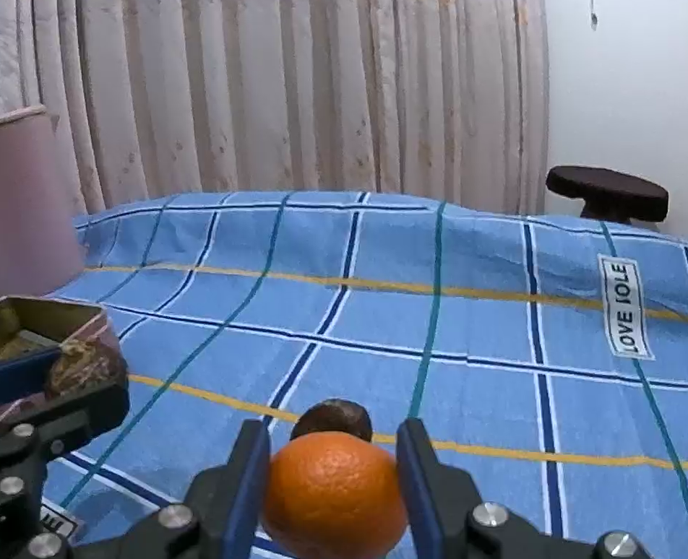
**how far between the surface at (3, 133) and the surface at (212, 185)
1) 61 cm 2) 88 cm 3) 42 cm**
2)

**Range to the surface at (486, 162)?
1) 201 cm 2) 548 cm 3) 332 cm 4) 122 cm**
1)

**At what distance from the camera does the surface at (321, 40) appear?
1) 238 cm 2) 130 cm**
2)

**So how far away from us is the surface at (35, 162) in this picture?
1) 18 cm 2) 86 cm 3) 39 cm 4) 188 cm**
3)

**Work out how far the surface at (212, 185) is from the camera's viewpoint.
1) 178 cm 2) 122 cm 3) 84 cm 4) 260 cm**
2)

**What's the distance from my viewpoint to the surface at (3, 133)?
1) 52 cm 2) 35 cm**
2)

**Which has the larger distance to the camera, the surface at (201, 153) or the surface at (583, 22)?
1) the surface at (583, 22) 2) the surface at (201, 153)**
1)

